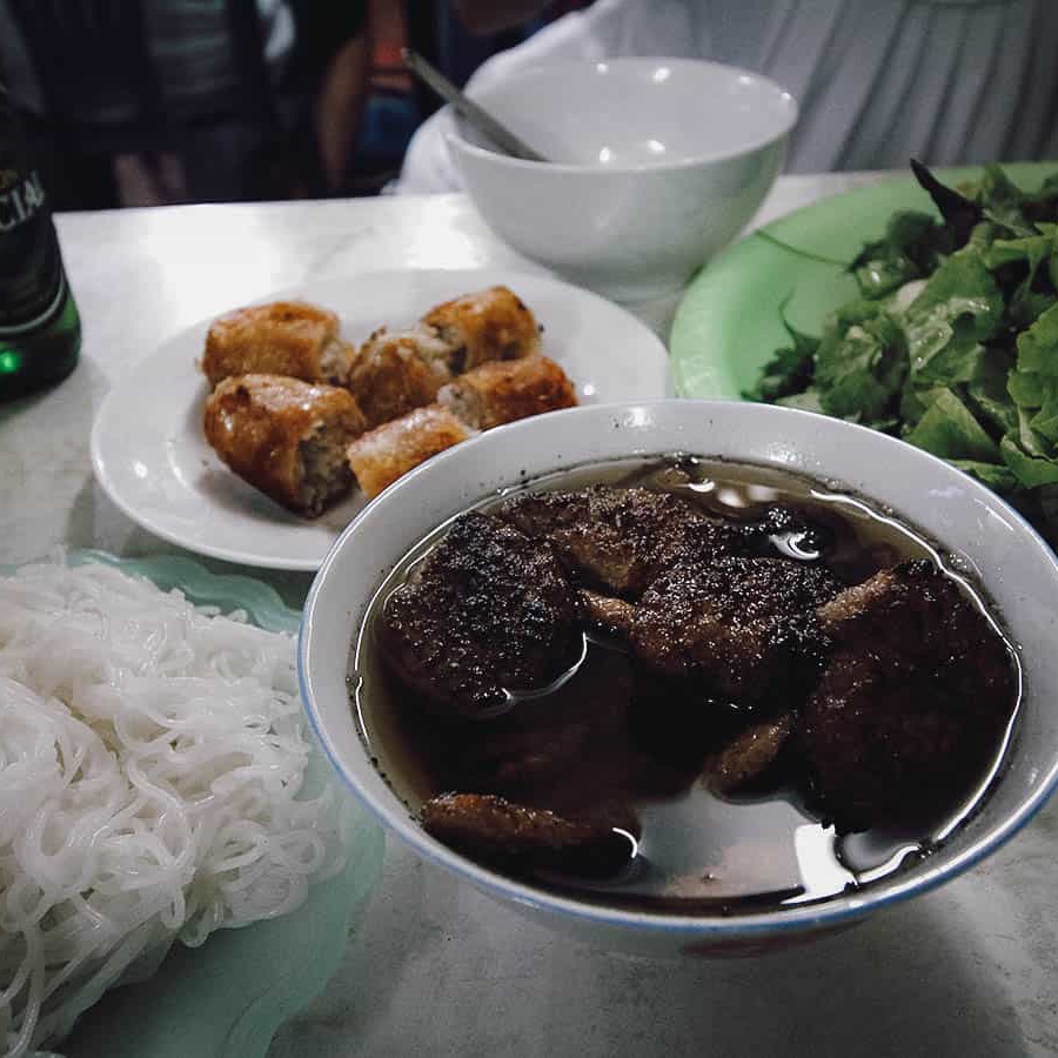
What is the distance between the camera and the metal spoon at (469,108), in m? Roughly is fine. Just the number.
0.51
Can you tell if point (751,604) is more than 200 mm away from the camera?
yes
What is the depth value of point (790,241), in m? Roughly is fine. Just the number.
0.50
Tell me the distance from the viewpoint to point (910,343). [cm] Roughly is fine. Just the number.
42
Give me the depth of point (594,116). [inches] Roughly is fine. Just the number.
22
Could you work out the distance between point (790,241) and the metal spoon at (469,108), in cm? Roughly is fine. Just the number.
13
